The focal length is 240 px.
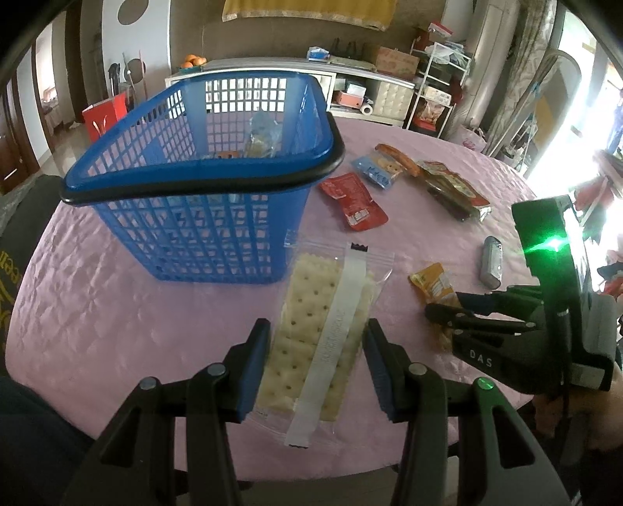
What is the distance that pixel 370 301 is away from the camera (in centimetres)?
11.7

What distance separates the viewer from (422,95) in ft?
4.098

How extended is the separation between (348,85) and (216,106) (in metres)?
1.457

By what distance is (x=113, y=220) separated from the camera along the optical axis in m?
0.106

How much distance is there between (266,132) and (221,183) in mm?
218

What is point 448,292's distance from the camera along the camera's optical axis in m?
0.187

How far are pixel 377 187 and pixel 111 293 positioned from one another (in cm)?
34.3

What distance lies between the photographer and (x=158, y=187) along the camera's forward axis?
3.25 inches

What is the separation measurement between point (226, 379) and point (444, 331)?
175mm

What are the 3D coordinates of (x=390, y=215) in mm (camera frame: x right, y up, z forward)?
(92, 54, 276)

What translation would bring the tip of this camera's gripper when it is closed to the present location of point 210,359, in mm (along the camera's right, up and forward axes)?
(-77, -39, 24)

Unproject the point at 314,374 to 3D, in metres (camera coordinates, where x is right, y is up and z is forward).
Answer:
(0.000, -0.052, 0.101)

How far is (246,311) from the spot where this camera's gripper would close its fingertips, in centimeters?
7.5

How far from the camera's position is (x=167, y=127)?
203 mm

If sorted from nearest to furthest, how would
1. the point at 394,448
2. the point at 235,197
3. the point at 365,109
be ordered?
the point at 235,197
the point at 394,448
the point at 365,109

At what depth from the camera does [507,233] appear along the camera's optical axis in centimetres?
30.8

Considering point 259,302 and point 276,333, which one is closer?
point 276,333

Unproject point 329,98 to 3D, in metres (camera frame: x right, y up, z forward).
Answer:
(0.100, 1.092, 1.336)

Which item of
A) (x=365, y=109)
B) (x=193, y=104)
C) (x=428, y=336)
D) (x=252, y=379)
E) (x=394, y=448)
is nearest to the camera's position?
(x=252, y=379)

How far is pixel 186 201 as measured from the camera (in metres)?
0.104

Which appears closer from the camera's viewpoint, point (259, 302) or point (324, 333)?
point (324, 333)

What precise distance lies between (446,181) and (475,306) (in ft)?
0.713

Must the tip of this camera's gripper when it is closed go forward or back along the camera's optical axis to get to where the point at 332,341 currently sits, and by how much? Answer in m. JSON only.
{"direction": "back", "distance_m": 0.024}

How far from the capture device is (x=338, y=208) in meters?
0.267

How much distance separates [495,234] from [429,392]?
13.94 inches

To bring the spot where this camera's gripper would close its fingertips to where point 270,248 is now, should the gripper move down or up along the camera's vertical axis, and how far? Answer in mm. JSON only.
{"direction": "up", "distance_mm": 43}

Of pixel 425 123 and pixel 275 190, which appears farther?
pixel 425 123
